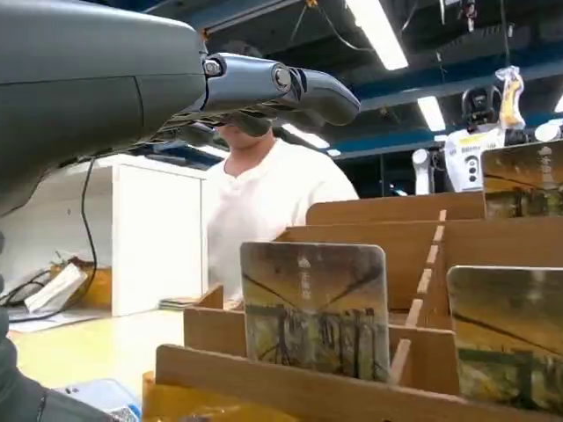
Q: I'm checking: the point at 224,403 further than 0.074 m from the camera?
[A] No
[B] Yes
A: [B]
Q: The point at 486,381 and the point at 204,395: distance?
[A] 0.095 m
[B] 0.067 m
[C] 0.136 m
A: [A]
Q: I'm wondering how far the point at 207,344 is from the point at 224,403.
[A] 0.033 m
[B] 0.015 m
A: [A]
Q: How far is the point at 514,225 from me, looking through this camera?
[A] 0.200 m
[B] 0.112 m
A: [A]
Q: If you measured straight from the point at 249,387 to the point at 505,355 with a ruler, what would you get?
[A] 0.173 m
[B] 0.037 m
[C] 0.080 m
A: [C]
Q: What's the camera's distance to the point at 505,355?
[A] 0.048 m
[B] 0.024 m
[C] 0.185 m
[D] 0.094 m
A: [D]
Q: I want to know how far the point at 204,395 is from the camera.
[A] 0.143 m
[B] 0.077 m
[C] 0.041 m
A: [A]
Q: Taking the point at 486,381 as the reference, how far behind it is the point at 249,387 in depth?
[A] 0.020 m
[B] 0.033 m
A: [B]
